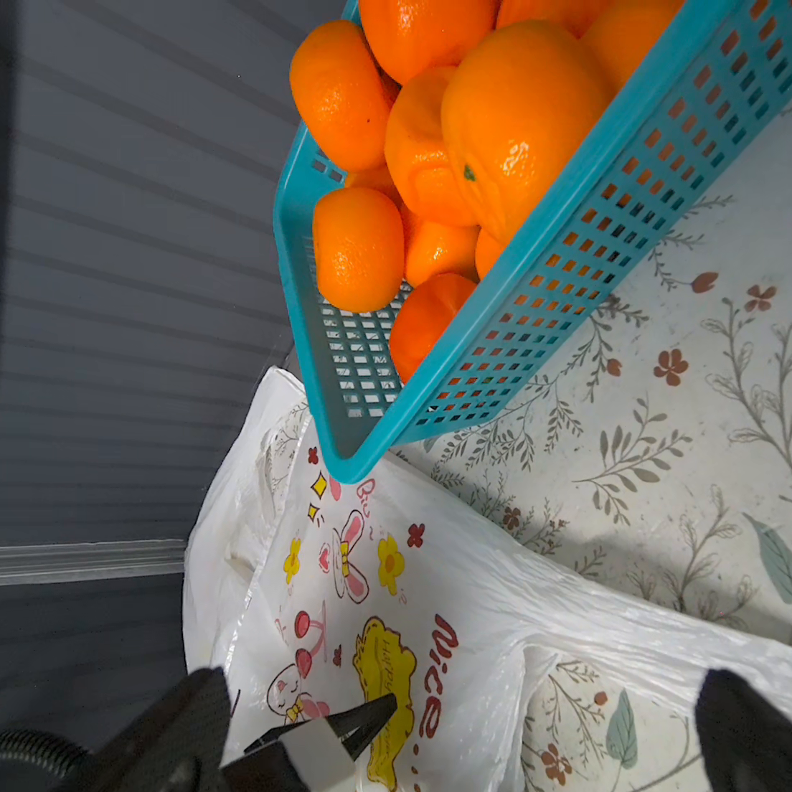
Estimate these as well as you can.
How far sideways must you move the gripper to be aligned with the orange at (342, 94)? In cm, please. Digits only. Count right as positive.
-7.5
I need to line up with the teal basket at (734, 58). How far sideways? In cm, please. Digits only. Positive means right.
8.9
In this camera frame, is the orange at (342, 94) above or below where the gripper is pointing, i.e. should it move up or down?
up
What's the z-distance of the teal basket from the camera? In cm, please. Digits only.
16.4
